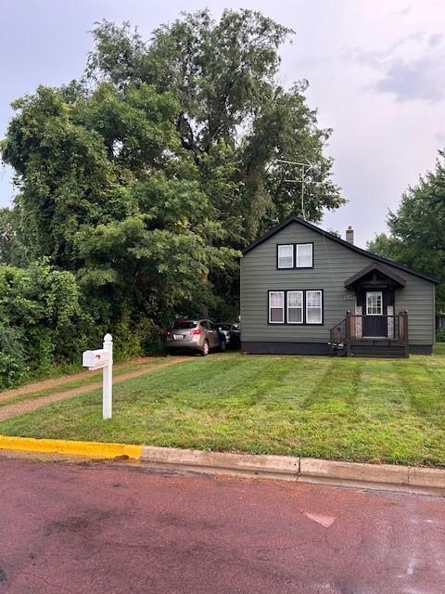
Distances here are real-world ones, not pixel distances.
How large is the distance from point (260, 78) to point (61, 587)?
2534 cm

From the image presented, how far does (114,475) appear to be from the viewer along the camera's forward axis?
5.11 m

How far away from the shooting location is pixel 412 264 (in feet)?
95.6

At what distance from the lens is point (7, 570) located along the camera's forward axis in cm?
319

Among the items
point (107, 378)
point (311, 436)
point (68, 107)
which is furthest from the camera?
point (68, 107)

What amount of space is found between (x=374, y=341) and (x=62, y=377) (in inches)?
421

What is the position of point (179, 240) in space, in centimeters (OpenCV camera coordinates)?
(-137, -178, 1512)

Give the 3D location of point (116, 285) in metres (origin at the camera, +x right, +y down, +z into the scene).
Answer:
(-3.54, -0.39, 15.93)

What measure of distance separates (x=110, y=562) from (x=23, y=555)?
65 centimetres

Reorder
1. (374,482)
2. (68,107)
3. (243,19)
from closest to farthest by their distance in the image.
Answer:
(374,482), (68,107), (243,19)

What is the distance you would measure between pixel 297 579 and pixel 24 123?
1523 centimetres

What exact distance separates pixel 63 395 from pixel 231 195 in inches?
608

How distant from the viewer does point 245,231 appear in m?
24.1

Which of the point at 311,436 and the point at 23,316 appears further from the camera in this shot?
the point at 23,316

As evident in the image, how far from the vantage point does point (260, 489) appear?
467cm

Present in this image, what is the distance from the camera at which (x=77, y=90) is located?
23750 millimetres

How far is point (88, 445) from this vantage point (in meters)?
5.89

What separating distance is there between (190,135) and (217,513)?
77.6ft

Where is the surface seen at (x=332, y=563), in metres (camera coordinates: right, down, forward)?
(0.76, 1.83, 3.28)

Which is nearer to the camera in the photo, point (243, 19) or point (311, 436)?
point (311, 436)

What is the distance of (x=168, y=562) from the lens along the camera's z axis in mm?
3283

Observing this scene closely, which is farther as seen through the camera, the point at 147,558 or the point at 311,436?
the point at 311,436

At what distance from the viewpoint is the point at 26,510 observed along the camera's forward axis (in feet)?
13.8
